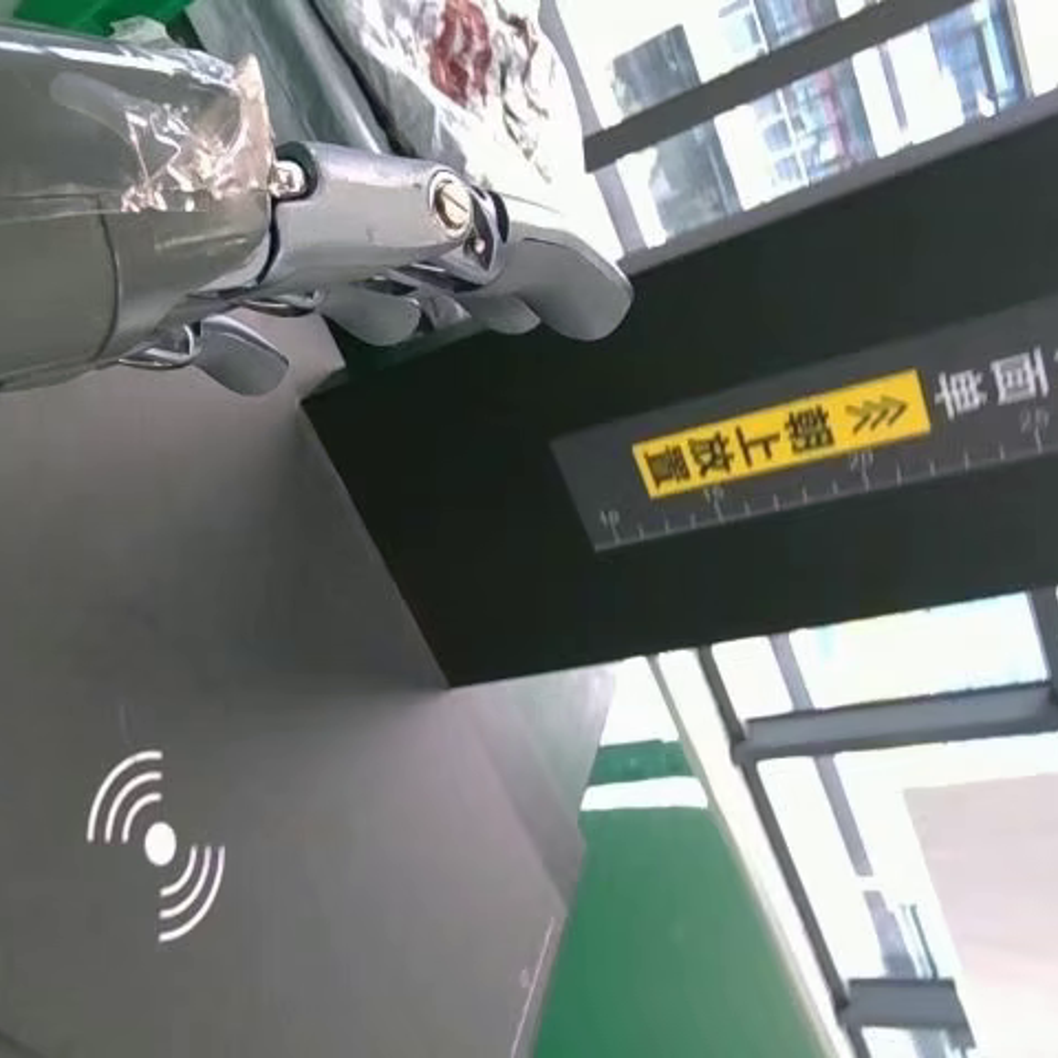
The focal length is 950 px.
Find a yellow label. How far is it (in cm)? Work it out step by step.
Position in the image: (860, 417)
Endpoints: (640, 471), (924, 400)
Apparent size = √((924 - 640)² + (471 - 400)²) = 293 px
Physical size ≈ 9.6 cm
Depth = focal length × physical size / apparent size = 950 × 9.6 / 293 = 31.1 cm
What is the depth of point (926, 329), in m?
0.295
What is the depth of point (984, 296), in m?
0.284
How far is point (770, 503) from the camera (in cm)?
34.2
